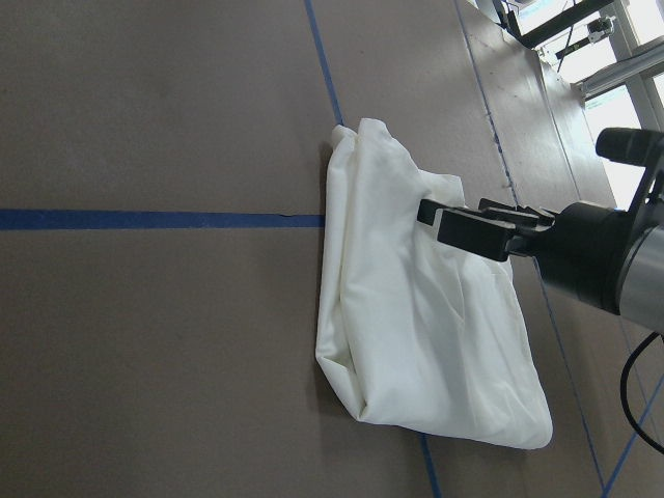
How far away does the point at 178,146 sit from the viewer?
29.4 cm

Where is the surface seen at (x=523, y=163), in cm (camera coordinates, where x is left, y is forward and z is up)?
(-32.1, 81.2, 14.9)

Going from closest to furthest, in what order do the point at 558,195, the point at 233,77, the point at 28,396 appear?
the point at 28,396
the point at 233,77
the point at 558,195

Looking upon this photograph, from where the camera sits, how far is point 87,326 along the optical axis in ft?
0.744

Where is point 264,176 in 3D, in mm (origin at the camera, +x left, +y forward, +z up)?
(48, 341, 53)

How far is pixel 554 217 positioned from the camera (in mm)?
368

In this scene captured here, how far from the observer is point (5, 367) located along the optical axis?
0.198 m

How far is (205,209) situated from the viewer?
0.972 ft

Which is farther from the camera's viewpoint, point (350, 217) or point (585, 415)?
point (585, 415)

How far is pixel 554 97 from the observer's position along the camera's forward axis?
1141 millimetres

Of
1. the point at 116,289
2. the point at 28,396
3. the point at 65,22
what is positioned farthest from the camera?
the point at 65,22

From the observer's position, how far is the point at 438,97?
2.034 ft

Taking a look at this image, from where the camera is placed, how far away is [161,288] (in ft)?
0.853

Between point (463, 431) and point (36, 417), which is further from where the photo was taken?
point (463, 431)

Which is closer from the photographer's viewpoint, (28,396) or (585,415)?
(28,396)

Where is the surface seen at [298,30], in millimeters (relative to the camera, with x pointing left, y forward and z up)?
(30, 426, 196)

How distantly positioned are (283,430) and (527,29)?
123.1cm

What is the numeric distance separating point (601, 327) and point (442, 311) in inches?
24.84

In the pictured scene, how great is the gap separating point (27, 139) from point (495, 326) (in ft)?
1.312

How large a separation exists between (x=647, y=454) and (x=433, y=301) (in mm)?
751

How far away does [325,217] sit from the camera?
379 mm

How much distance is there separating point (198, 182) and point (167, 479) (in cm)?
16.7

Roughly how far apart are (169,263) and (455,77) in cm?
55.8
